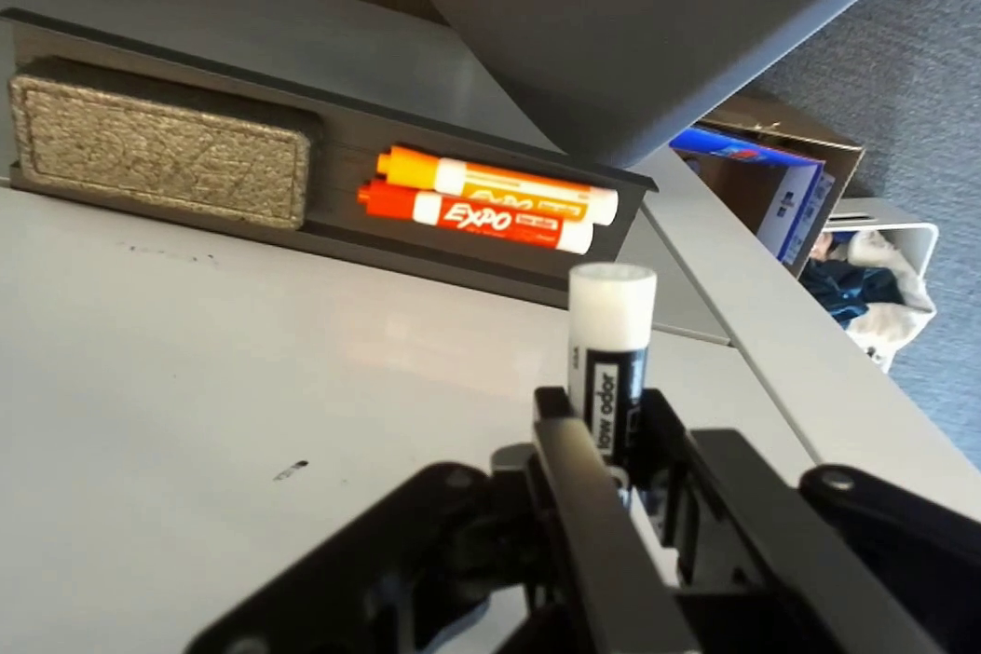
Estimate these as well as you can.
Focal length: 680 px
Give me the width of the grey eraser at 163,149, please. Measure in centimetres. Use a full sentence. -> The breadth of the grey eraser at 163,149 is about 5.6 cm.
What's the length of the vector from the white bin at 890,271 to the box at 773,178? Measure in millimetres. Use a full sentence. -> From the white bin at 890,271 to the box at 773,178 it is 386 mm.
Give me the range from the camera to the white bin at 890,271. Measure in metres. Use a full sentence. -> In camera coordinates, the white bin at 890,271 has a depth of 1.312 m.
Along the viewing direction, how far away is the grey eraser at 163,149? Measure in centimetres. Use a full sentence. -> Relative to the camera, the grey eraser at 163,149 sits at a depth of 30.7 cm.
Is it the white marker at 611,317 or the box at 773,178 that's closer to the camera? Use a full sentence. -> Comparing how far the white marker at 611,317 and the box at 773,178 are from the camera, the nearer is the white marker.
